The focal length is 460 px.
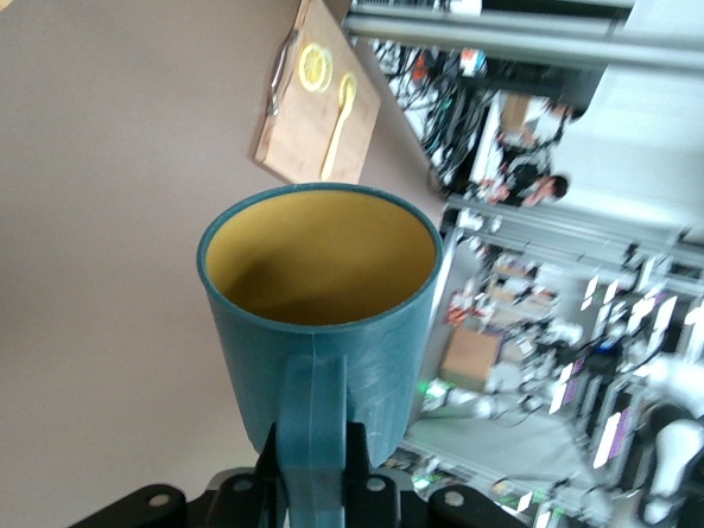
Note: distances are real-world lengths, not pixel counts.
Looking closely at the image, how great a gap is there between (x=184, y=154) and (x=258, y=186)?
0.147 metres

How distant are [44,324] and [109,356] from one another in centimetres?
8.9

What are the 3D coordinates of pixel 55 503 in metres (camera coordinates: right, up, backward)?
(-0.297, -0.240, -0.448)

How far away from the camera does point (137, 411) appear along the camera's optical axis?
523 millimetres

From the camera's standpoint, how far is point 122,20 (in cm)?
38.6

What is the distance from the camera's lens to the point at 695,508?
79.6 cm

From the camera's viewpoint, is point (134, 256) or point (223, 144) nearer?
point (134, 256)

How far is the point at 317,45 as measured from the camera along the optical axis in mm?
644

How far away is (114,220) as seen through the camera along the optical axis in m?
0.428

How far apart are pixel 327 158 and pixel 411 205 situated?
23.95 inches

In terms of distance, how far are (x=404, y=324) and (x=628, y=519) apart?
3.302ft

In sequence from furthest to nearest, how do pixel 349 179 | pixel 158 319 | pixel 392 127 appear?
1. pixel 392 127
2. pixel 349 179
3. pixel 158 319

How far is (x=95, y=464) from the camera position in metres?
0.485

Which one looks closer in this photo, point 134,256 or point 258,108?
point 134,256

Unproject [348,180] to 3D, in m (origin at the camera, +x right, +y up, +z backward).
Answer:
(-0.007, 0.154, -0.861)

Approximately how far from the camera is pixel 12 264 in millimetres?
352

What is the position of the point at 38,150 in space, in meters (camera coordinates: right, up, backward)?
(-0.240, 0.087, -0.349)

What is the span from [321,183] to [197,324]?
0.460 m

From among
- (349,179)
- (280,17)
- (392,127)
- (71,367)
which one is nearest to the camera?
(71,367)

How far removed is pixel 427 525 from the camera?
107mm

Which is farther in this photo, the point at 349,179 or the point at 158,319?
the point at 349,179

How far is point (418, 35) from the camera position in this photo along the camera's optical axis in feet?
2.242

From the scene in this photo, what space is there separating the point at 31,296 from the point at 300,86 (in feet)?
1.387
